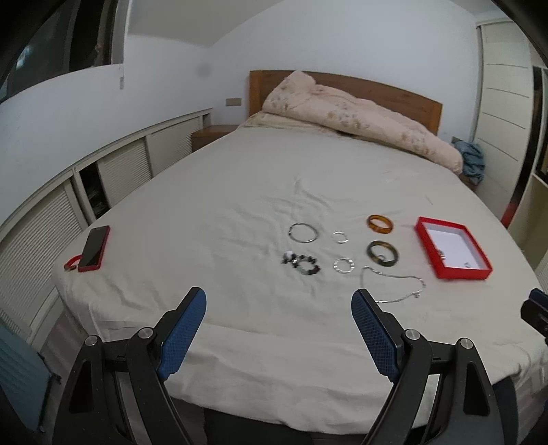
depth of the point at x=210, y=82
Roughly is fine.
The depth is 169 centimetres.

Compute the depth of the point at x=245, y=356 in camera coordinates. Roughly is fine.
It's roughly 26 centimetres from the lens.

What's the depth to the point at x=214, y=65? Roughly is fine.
Close to 156 centimetres.

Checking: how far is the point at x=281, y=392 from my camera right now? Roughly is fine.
Somewhere near 22 centimetres.

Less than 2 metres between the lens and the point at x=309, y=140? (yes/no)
Yes

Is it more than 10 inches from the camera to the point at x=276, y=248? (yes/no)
Yes

